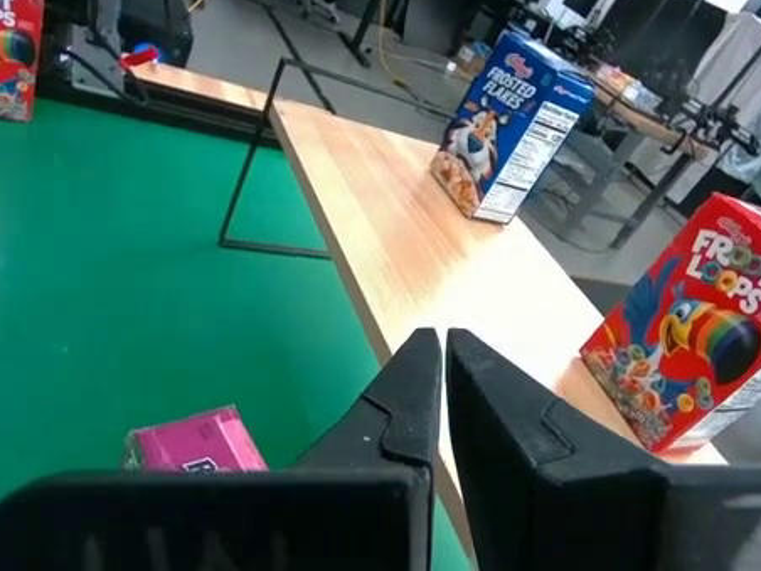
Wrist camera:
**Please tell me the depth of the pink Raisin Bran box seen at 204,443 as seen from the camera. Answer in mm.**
approx. 201 millimeters

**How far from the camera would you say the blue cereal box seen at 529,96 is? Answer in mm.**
approx. 374 millimeters

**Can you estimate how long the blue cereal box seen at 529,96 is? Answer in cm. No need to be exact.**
approx. 12 centimeters

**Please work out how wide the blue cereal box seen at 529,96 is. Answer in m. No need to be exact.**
approx. 0.08 meters

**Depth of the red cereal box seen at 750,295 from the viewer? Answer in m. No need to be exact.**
approx. 0.25 meters

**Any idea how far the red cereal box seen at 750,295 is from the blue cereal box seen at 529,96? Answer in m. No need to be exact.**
approx. 0.19 meters

